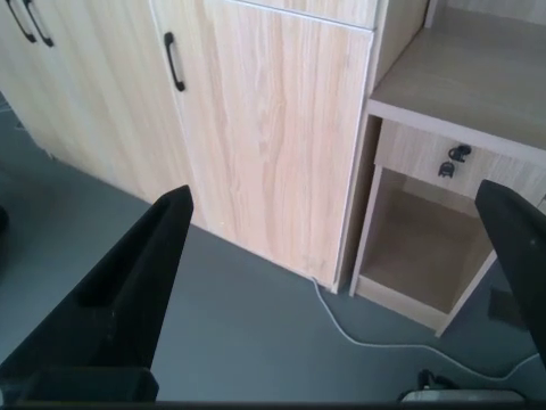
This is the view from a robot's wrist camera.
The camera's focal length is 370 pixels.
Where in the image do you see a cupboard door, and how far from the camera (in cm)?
<275, 115>, 73.4 cm
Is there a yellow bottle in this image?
no
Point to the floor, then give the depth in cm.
<253, 330>, 106.5 cm
